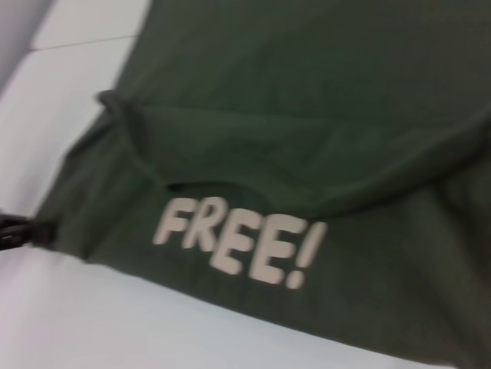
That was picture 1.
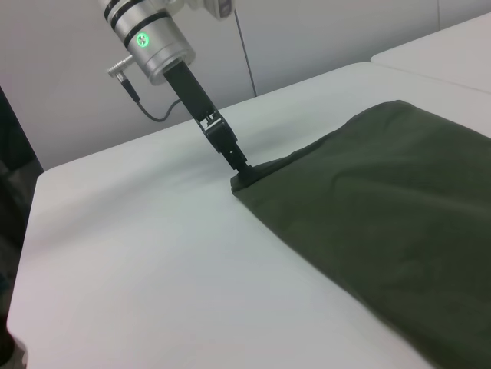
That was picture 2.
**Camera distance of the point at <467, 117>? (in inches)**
21.4

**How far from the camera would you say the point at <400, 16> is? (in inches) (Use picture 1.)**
15.3

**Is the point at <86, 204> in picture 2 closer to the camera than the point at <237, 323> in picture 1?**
no

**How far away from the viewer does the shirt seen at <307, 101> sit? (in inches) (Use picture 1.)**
15.9

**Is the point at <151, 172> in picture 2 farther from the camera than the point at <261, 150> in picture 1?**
yes

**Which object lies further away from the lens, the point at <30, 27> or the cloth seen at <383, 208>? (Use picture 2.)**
point at <30, 27>

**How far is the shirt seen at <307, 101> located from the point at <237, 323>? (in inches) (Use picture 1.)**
7.6

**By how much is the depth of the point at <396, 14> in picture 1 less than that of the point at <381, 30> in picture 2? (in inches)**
19.3

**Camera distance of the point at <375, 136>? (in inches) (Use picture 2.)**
21.2

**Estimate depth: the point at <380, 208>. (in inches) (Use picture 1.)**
12.6

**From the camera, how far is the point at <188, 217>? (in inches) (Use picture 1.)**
16.6

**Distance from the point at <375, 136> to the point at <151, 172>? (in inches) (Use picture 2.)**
11.8

